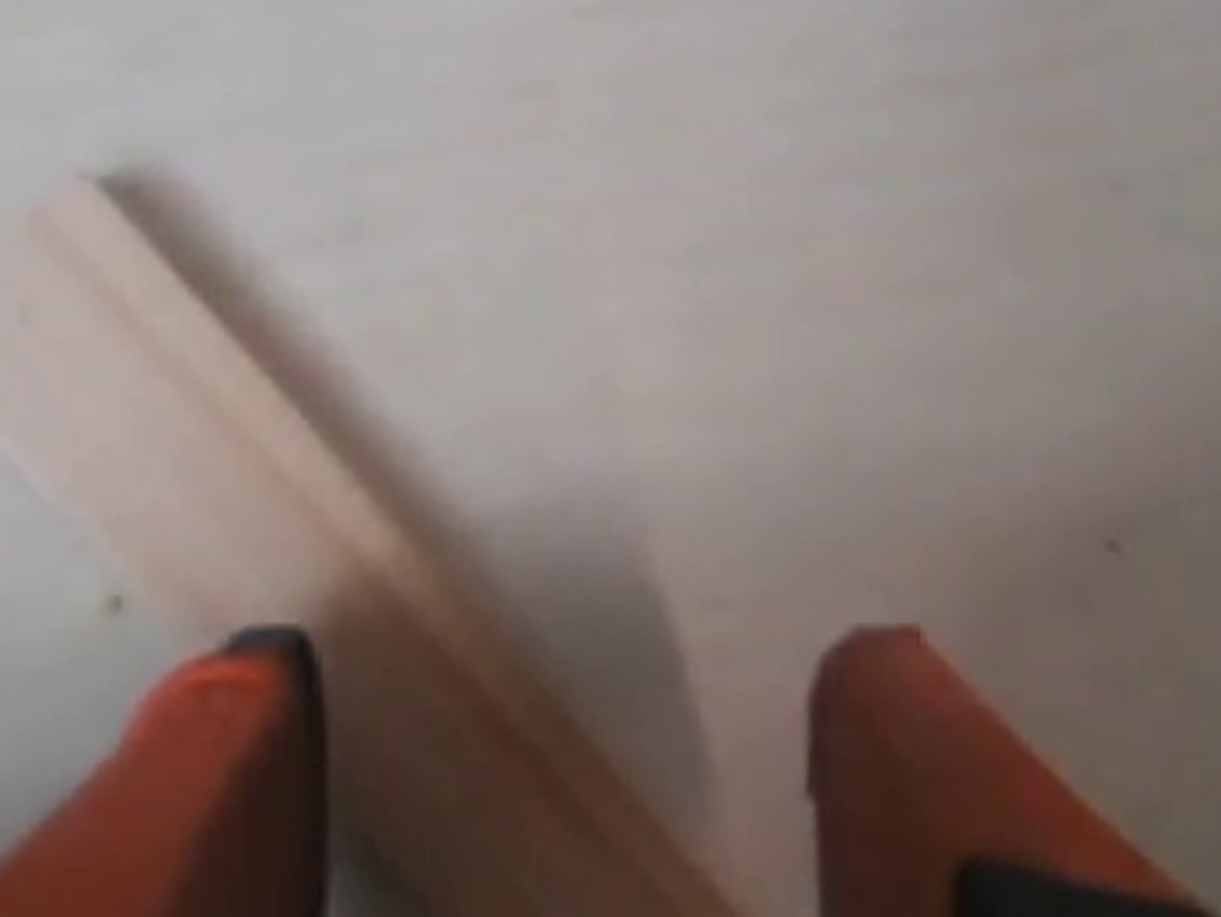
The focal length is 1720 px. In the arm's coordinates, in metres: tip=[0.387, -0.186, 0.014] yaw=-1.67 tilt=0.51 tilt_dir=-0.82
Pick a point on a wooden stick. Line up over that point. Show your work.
Wooden stick: pixel (68, 344)
Spot straight below the gripper: (517, 705)
Offset right in the picture ≈ -0.033 m
Offset up in the picture ≈ 0.028 m
Picture right, in the arm's axes = (cos(yaw), sin(yaw)) = (cos(-1.67), sin(-1.67)) = (-0.099, -0.995)
Picture up, in the arm's axes = (-sin(yaw), cos(yaw)) = (0.995, -0.099)
Move = offset right × picture right + offset up × picture up = -0.033 × (-0.099, -0.995) + 0.028 × (0.995, -0.099) = (0.031, 0.030) m
Goal = tip + move = (0.387, -0.186) + (0.031, 0.030) = (0.418, -0.156) m
Length of the move = √(0.031² + 0.030²) = 0.043 m
Lined up before the move (within 0.02 m)? 0.043 ≥ 0.02, so no
